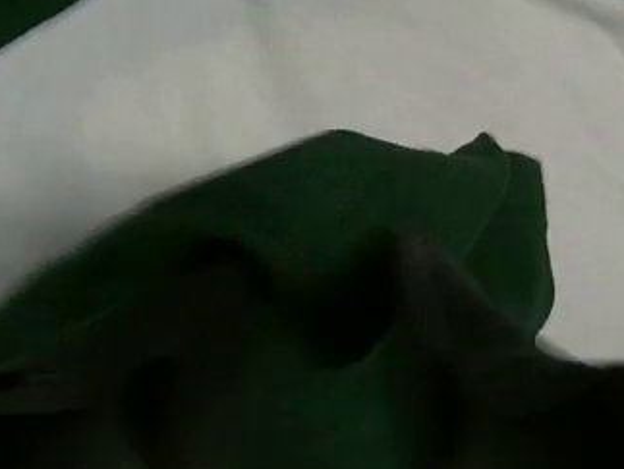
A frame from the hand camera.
Q: Taking the spot at (105, 16) as the closer one, how much farther is the spot at (547, 157)?
A: 0.052 m
Q: Please determine how far apart the spot at (80, 446) and the spot at (528, 348) are.
A: 0.050 m
Q: So how far away from us is the spot at (80, 446) in this picture?
A: 0.070 m
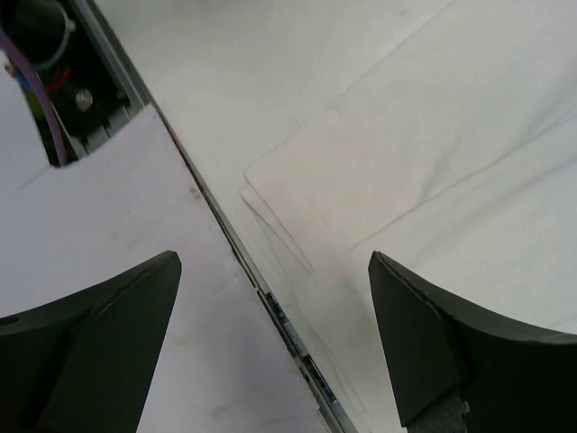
Q: Please determine how far apart the spot at (31, 385) and the spot at (500, 282) are.
A: 0.252 m
Q: So how far away from us is the spot at (258, 130) in this picture?
A: 0.287 m
